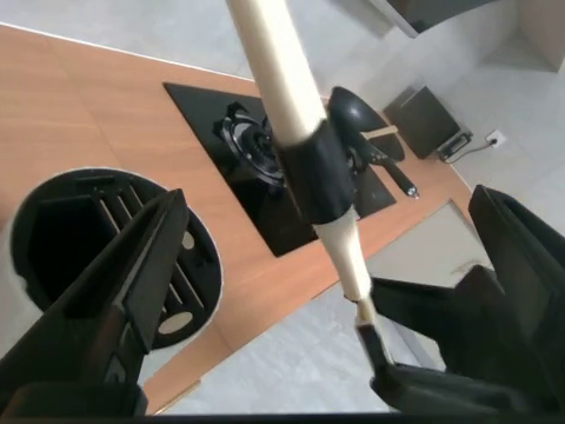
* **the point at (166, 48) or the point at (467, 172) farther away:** The point at (467, 172)
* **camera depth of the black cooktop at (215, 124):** 0.828 m
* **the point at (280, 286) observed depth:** 0.666 m
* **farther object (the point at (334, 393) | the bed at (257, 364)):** Not visible
